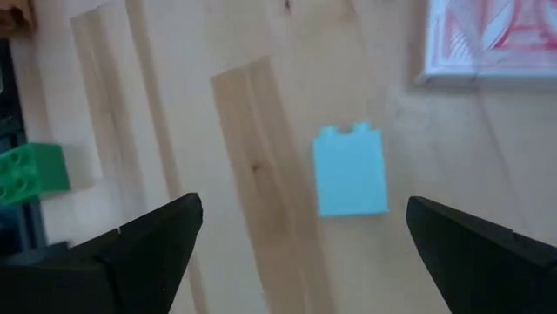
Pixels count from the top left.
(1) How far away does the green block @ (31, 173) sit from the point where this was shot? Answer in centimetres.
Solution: 17
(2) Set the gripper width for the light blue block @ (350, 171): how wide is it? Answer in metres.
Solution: 0.03
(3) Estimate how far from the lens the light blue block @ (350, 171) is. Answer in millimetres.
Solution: 136
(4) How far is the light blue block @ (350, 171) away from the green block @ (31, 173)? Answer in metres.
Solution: 0.19
